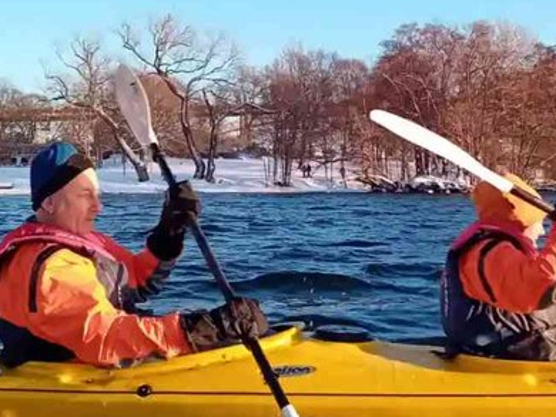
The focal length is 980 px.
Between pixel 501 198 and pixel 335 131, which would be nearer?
pixel 501 198

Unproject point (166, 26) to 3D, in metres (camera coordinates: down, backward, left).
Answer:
(-7.90, -43.12, 4.81)

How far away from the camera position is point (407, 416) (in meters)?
4.72

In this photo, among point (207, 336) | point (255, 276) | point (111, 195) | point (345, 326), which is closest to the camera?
point (207, 336)

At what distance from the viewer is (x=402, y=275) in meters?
11.7

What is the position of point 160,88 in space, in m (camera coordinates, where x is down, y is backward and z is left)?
(-5.59, -46.47, 5.46)

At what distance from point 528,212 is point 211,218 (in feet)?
61.7

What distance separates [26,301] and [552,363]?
2543 millimetres

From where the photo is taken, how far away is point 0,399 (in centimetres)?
496

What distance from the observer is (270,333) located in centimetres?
521

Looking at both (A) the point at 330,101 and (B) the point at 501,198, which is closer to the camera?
(B) the point at 501,198

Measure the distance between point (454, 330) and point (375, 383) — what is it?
0.50 meters

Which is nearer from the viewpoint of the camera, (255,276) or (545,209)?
(545,209)

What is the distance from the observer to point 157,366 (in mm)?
4933

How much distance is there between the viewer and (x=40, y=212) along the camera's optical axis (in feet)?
16.0

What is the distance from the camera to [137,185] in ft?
130

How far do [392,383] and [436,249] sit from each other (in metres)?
10.6

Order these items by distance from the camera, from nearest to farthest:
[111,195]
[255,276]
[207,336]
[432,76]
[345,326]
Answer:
[207,336] < [345,326] < [255,276] < [111,195] < [432,76]

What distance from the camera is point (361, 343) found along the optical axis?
17.0 feet

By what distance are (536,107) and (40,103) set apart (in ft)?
81.0

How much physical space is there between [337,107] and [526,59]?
898 cm

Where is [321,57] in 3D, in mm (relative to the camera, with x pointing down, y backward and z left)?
(-7644, -49624, -2220)

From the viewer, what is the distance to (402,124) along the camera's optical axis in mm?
5408
